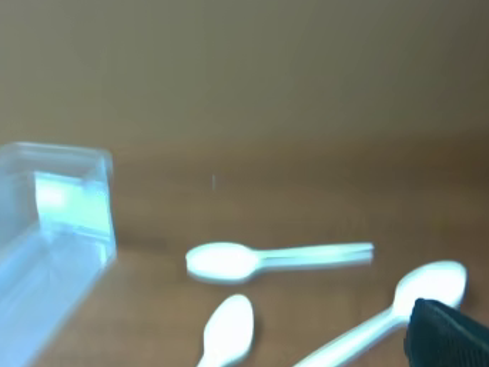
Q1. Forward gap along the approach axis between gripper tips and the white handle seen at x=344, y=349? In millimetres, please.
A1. 167 millimetres.

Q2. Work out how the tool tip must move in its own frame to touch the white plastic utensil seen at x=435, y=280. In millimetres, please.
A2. 198 millimetres right, 174 millimetres down, 216 millimetres forward.

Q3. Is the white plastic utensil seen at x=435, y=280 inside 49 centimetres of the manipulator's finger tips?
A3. Yes.

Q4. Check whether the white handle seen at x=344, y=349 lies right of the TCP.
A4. Yes.

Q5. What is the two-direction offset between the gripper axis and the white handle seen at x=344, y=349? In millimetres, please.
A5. 113 millimetres right, 193 millimetres down.

